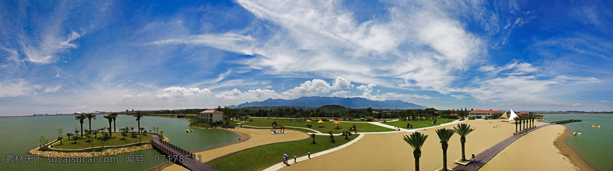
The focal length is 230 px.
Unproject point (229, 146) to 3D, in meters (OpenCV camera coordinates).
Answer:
(-14.41, 11.44, 43.03)

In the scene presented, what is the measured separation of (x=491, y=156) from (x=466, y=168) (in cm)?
934

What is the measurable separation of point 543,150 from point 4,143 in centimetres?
10340

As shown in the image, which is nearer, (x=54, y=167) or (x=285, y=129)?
(x=54, y=167)

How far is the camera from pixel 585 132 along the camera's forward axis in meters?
70.2

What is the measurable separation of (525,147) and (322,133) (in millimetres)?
39657

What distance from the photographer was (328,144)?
41.8 meters

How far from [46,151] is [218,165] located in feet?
106

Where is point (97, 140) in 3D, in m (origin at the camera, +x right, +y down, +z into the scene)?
(-37.69, 9.92, 41.47)

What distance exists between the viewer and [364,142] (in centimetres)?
4434

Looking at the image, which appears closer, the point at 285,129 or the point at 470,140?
the point at 470,140

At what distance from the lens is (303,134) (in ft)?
188

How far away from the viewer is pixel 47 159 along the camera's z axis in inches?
1331

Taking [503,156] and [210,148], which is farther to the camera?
[210,148]

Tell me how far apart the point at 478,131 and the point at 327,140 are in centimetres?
4591

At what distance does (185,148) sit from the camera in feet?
144

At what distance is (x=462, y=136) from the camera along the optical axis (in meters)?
27.5

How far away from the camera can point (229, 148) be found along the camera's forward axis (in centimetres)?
4022

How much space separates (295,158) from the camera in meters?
29.6

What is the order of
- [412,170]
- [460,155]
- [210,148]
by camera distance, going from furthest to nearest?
[210,148] > [460,155] > [412,170]

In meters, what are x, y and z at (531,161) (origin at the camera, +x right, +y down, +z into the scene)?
(29.75, 9.98, 30.42)

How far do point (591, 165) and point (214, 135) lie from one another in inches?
2883

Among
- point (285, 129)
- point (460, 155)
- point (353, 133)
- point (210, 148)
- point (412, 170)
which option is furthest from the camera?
point (285, 129)
